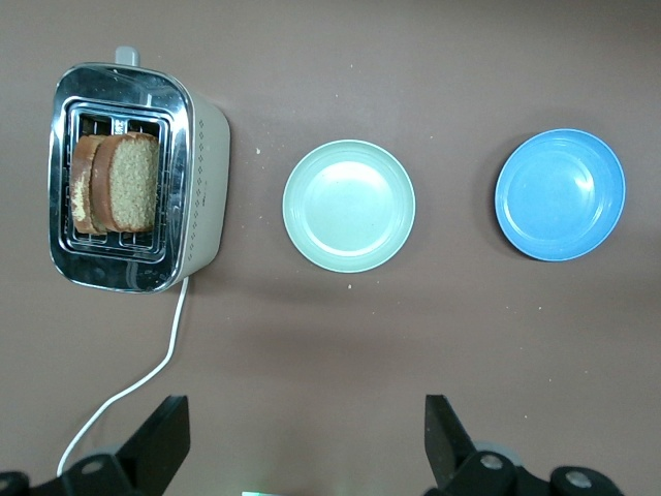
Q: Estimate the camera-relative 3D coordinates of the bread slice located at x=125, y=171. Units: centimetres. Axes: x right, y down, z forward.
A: [-21.5, -8.4, 41.0]
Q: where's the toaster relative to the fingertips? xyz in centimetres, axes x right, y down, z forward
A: [-21.7, -22.7, 25.7]
